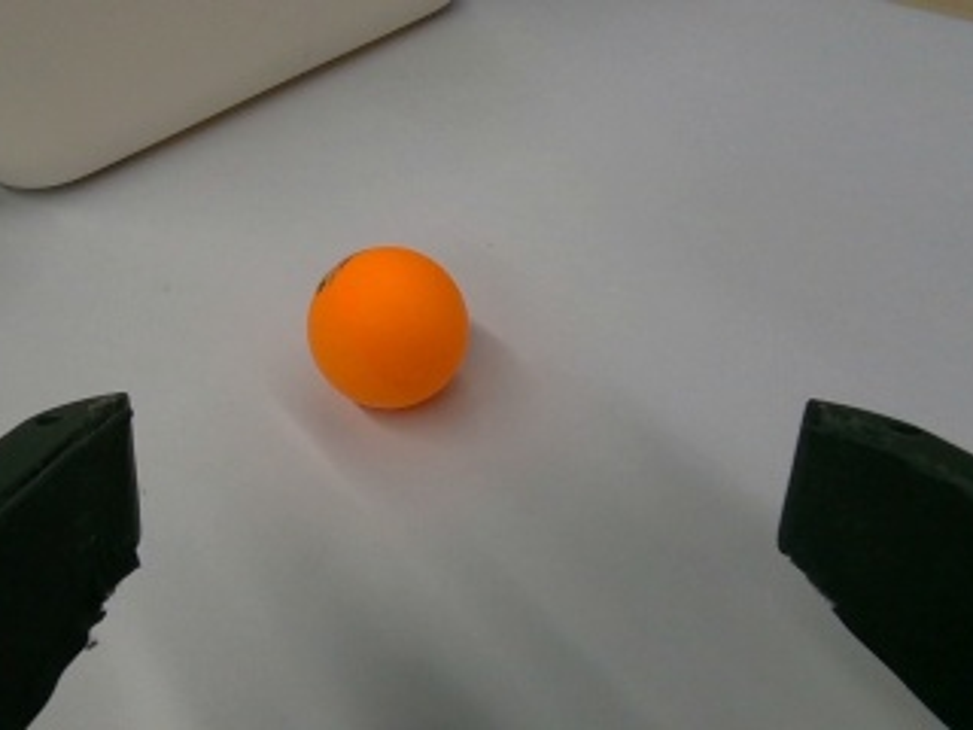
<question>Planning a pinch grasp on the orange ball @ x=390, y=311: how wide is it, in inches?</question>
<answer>Just about 1.5 inches.</answer>
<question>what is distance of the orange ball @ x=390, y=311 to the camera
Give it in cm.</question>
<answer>About 15.1 centimeters.</answer>
